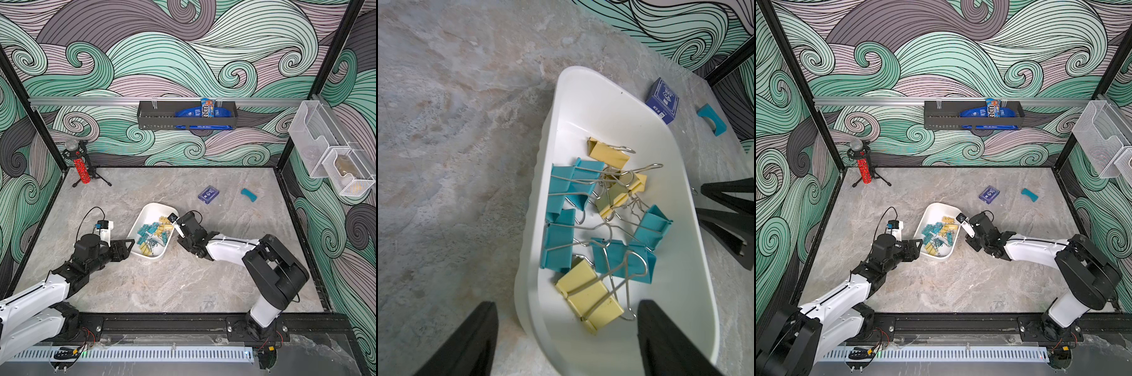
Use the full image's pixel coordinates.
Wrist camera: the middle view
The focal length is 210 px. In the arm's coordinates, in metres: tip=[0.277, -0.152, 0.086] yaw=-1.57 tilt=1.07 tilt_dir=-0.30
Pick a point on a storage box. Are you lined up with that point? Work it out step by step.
Storage box: at (596, 107)
Where the gripper would land if lowered straight down: (516, 315)
Gap right in the image ≈ 0.067 m
Gap up in the image ≈ 0.214 m
Image right, in the arm's axes = (cos(yaw), sin(yaw)) = (cos(-1.57), sin(-1.57)) = (0.001, -1.000)
Image up, in the arm's axes = (-sin(yaw), cos(yaw)) = (1.000, 0.001)
Move = gap right × image right + gap up × image up = 0.067 × (0.001, -1.000) + 0.214 × (1.000, 0.001) = (0.214, -0.067) m
Target = tip + move = (0.277, -0.152) + (0.214, -0.067) = (0.491, -0.219) m
Distance to move = √(0.214² + (-0.067)²) = 0.224 m
Lined up (within 0.02 m)? 0.224 ≥ 0.02, so no
